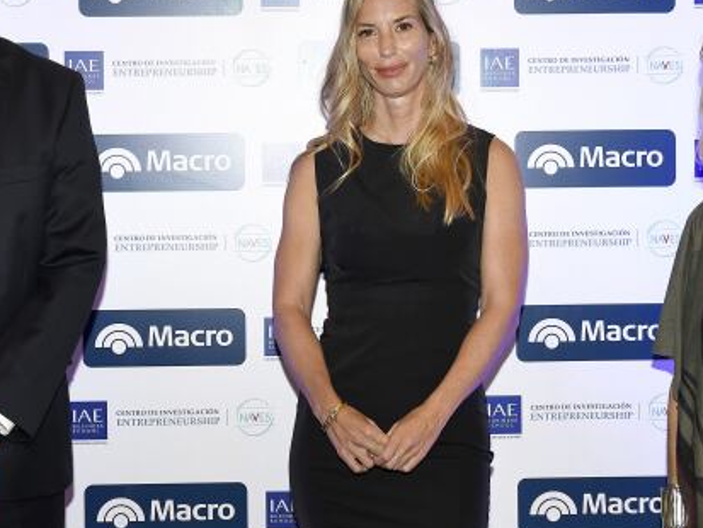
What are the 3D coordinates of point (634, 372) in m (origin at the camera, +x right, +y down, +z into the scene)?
(0.83, 0.32, 3.91)

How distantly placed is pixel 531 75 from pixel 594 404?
0.98 metres

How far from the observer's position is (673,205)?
3910 mm

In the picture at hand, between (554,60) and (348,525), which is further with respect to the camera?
(554,60)

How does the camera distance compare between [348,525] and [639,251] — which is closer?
[348,525]

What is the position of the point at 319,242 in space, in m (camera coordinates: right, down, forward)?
(-0.08, -0.05, 3.13)

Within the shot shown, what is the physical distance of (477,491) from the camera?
9.87 feet

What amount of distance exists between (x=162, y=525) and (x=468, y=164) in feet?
5.08

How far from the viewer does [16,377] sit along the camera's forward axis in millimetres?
2663

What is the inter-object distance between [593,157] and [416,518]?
55.8 inches

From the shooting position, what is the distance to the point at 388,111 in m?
3.11

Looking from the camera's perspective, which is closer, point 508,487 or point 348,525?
point 348,525

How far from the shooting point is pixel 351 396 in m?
2.97

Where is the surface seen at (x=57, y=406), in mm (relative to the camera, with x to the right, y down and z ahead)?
(-623, 301, 2830)

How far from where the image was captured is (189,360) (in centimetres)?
388

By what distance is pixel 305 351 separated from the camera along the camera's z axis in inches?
119

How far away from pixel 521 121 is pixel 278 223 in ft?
2.53

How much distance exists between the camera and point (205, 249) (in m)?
3.89

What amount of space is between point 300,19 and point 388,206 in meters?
1.08

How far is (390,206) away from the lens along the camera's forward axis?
3.00 m

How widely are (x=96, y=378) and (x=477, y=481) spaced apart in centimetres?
135
